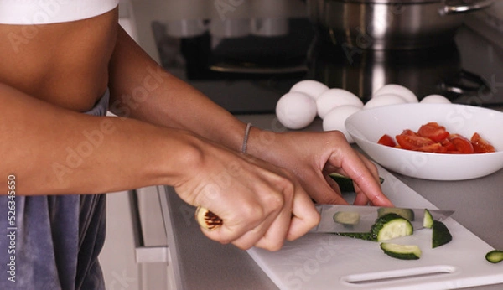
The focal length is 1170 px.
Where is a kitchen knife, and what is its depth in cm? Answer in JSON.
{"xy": [341, 217], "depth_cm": 130.6}
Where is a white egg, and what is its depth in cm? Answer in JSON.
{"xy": [396, 91], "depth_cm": 168.4}
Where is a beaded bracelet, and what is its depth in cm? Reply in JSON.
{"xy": [246, 137], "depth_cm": 141.7}
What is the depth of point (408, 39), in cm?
196.1
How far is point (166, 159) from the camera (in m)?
1.176
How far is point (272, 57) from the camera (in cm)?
206.8
